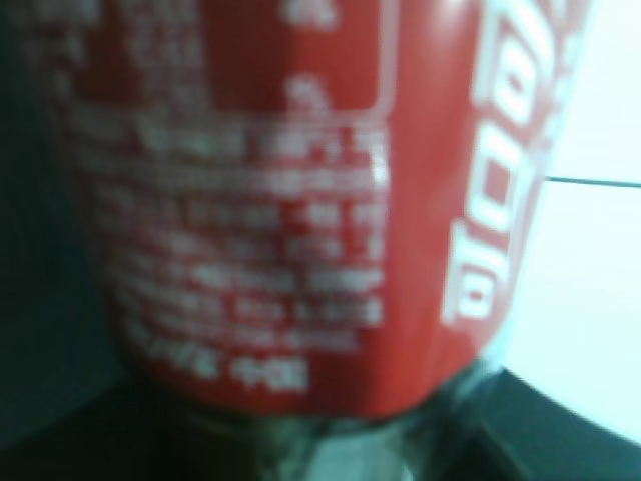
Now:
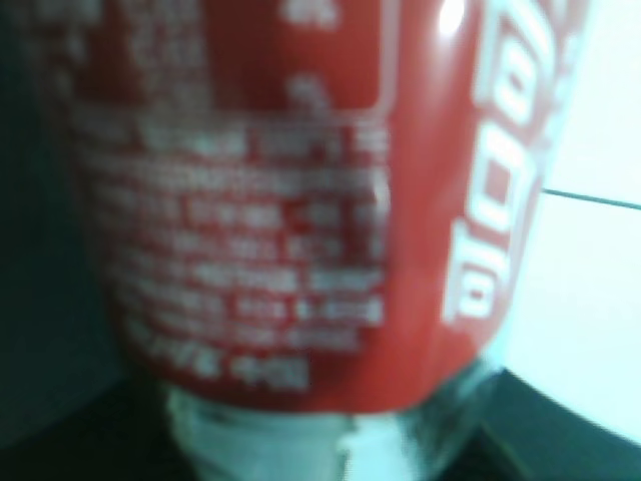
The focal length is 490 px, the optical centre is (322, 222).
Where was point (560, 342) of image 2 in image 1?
[589, 336]
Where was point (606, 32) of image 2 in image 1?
[606, 19]
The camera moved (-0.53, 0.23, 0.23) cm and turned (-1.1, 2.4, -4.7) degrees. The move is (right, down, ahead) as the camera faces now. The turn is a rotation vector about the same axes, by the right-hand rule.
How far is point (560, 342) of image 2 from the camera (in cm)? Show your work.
In image 1: (589, 336)
Lens distortion: small
With the camera's turn undone = (589, 336) rotated by (1.1, -2.4, 4.7) degrees = (552, 344)
Shift in x = 552 - 560 = -8 px, too small to triangulate
Estimated depth: about 42.5 cm
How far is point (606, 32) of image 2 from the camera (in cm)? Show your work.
In image 1: (606, 19)
Lens distortion: small
With the camera's turn undone = (606, 19) rotated by (1.1, -2.4, 4.7) degrees = (597, 36)
Shift in x = 597 - 606 = -9 px, too small to triangulate
Estimated depth: about 38.5 cm
